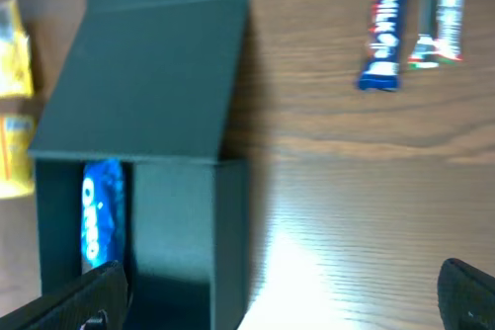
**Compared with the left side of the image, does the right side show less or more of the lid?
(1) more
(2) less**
(2) less

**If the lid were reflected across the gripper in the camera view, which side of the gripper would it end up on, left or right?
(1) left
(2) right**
(2) right

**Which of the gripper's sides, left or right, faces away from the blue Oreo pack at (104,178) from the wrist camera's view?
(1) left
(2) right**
(2) right

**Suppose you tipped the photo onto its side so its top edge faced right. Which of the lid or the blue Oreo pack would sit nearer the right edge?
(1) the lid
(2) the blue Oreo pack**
(1) the lid

